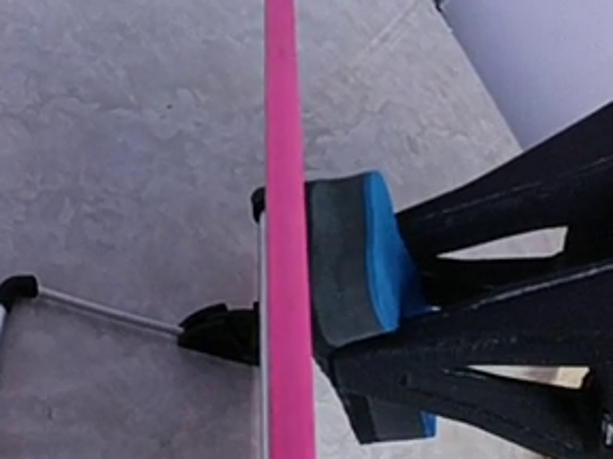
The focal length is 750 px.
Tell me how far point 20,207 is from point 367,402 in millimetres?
274

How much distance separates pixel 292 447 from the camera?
9.5cm

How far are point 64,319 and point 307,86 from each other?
30.6cm

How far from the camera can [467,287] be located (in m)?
0.18

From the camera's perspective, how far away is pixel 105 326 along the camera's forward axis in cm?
37.6

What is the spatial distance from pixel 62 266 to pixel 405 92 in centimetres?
40.0

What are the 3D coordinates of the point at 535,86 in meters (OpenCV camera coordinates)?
(0.265, -0.163, 0.829)

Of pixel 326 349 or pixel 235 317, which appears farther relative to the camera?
pixel 235 317

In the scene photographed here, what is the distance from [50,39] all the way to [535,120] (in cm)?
57.3

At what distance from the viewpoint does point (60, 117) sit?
43.0 cm

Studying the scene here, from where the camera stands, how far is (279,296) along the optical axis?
10.8 cm

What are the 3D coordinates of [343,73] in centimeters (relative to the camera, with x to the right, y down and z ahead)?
(3.2, -13.4, 63.7)

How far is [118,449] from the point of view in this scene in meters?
0.34

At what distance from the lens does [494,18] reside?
0.86 m

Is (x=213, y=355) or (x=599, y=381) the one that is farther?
(x=213, y=355)

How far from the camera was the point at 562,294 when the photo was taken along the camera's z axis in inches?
5.44

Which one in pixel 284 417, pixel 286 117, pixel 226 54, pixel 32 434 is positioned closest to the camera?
pixel 284 417

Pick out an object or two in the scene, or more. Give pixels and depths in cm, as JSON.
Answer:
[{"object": "eraser", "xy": [354, 275], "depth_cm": 14.6}]
